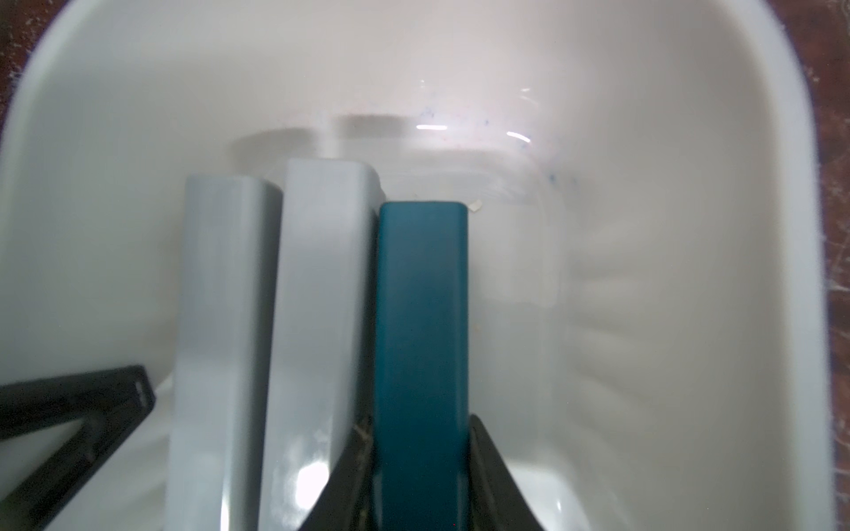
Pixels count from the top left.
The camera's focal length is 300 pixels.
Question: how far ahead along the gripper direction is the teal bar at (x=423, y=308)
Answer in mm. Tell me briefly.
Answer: 8 millimeters or so.

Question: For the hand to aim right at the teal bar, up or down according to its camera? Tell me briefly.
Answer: Up in the wrist-cam view.

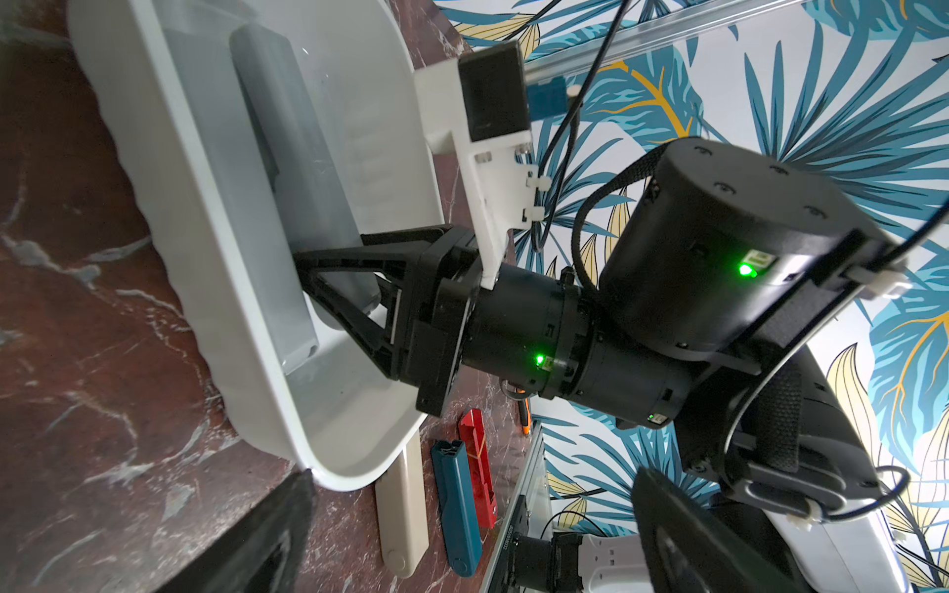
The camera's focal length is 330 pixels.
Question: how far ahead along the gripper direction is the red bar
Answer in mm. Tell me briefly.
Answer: 225 millimeters or so.

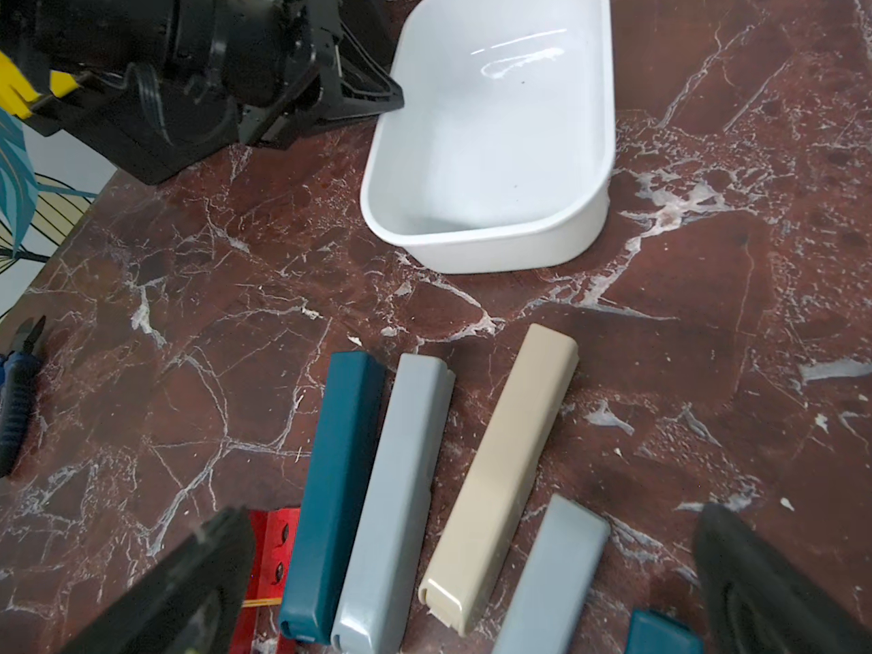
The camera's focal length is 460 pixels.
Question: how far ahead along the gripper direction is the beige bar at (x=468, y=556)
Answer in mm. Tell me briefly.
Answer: 77 millimeters or so.

